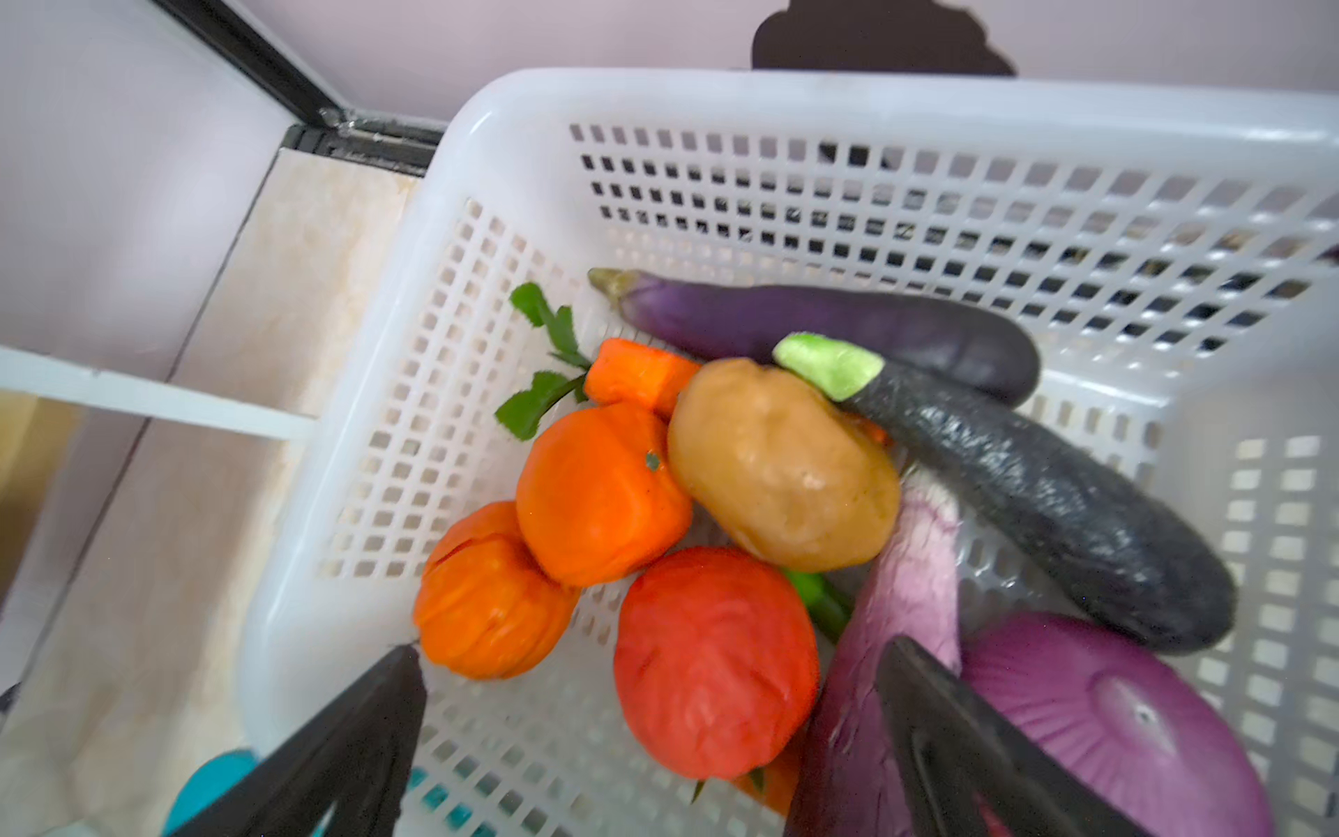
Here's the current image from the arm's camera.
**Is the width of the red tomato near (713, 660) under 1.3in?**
no

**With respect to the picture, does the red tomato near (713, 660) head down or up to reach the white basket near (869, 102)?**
up

